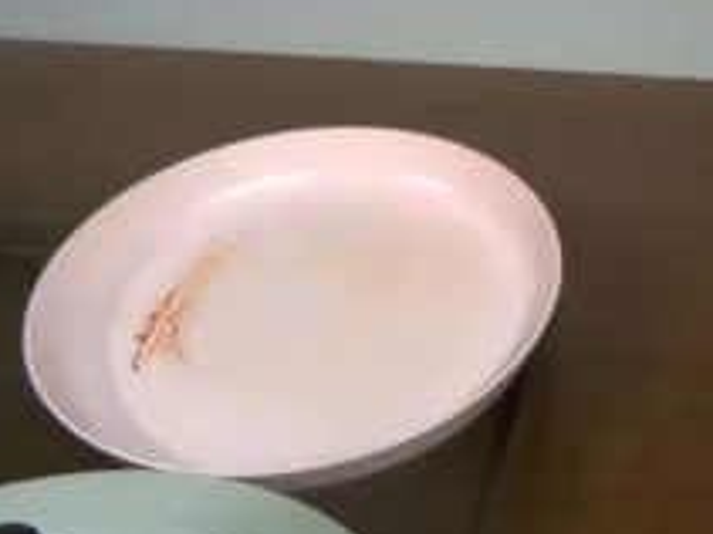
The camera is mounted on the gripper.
Input: Of the spot at (221, 437) and the spot at (130, 147), which is a longer way from the camera?
Output: The spot at (130, 147).
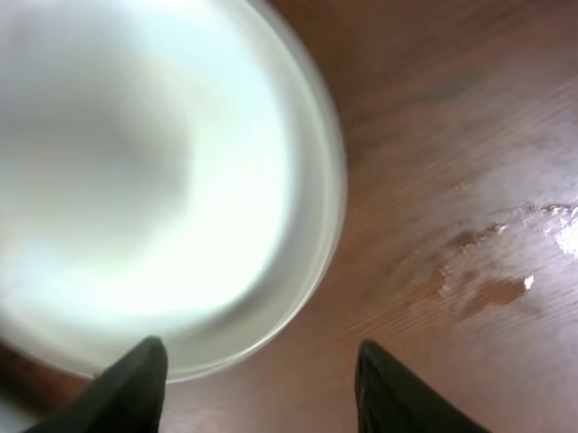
Input: Of the spot at (235, 66) and the spot at (128, 230), which is a longer way from the camera?
Output: The spot at (128, 230).
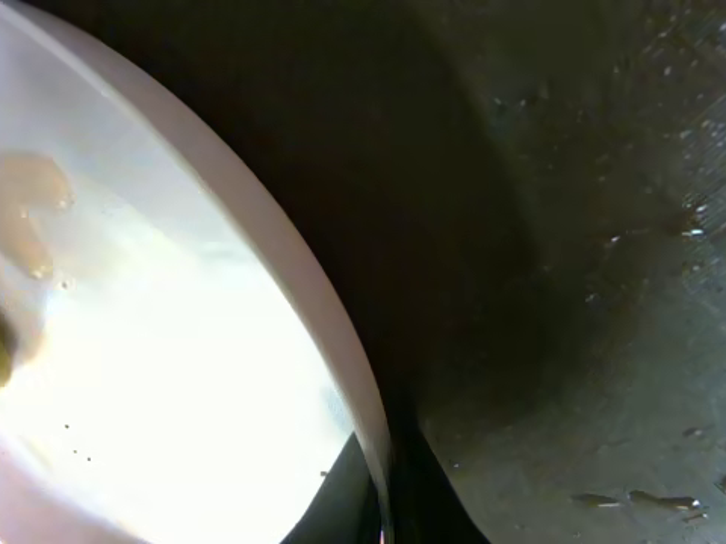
Input: Of the spot at (292, 469) and the spot at (383, 268), which is a longer way from the camera?
Output: The spot at (292, 469).
